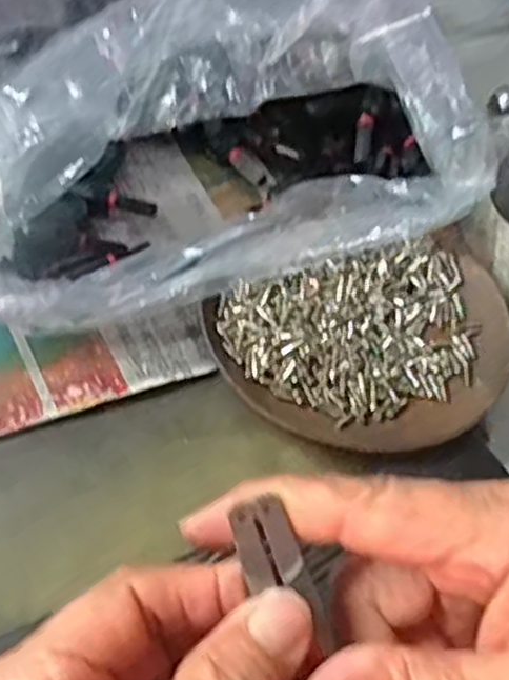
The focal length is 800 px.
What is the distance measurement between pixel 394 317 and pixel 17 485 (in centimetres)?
15.7

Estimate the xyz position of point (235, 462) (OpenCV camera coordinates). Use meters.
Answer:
(-0.007, 0.044, 0.285)

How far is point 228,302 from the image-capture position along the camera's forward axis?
1.019 ft

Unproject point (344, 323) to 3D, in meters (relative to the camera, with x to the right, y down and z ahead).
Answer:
(0.033, -0.005, 0.309)

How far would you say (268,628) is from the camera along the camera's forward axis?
7.02 inches

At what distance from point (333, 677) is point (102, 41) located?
0.743 feet

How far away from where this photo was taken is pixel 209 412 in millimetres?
295

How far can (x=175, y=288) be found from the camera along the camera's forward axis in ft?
0.99

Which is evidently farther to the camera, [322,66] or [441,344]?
[322,66]

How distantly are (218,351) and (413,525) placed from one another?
13.0 centimetres

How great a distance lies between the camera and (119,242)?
0.33 meters

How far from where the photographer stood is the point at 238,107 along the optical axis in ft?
1.18

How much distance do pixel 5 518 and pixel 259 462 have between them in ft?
0.30

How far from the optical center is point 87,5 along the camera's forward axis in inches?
13.56

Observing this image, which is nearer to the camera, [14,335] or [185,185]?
[14,335]

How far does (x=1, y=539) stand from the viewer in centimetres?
25.5

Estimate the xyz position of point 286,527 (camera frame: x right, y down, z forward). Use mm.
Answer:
(8, 45, 189)

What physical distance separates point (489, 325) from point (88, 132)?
174 millimetres

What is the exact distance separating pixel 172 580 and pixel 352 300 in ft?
0.52

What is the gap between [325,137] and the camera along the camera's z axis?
1.242 ft

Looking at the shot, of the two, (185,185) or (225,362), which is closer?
(225,362)
